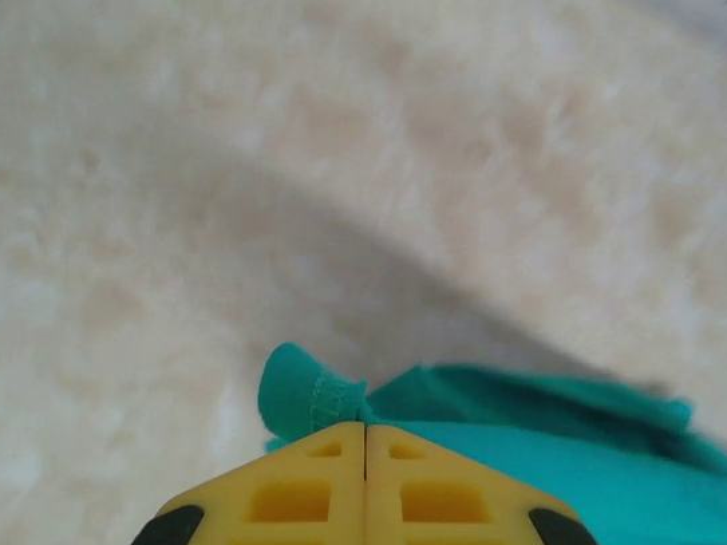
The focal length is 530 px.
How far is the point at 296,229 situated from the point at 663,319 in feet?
0.860

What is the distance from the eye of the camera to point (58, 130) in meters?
0.303

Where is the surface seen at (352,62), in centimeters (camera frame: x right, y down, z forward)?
(-0.8, -15.0, 37.2)

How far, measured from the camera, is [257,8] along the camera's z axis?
0.367 m

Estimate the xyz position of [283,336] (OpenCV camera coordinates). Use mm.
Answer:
(-45, 36, 298)

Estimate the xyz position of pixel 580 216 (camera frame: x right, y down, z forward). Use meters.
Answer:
(0.157, -0.041, 0.379)

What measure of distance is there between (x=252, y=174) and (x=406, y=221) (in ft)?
0.334

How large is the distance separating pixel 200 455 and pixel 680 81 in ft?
1.584

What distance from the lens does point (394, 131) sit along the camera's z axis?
0.362 m

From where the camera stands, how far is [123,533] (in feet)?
0.819

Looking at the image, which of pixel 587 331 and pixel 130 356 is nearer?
pixel 130 356

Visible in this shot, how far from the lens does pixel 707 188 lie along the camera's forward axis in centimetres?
42.0

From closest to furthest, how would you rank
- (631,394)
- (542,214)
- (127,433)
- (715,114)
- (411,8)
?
1. (127,433)
2. (631,394)
3. (542,214)
4. (411,8)
5. (715,114)

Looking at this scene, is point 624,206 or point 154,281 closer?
point 154,281

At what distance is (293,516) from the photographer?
7.4cm

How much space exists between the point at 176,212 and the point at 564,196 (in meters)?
0.267

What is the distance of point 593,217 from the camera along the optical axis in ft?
1.251

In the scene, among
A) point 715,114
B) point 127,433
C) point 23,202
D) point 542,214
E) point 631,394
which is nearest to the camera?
point 127,433

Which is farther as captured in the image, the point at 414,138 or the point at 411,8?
the point at 411,8

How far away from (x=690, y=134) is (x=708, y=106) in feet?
0.145

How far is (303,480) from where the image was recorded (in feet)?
0.238

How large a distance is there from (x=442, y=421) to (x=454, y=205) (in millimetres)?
142

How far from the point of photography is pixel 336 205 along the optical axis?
1.092 ft
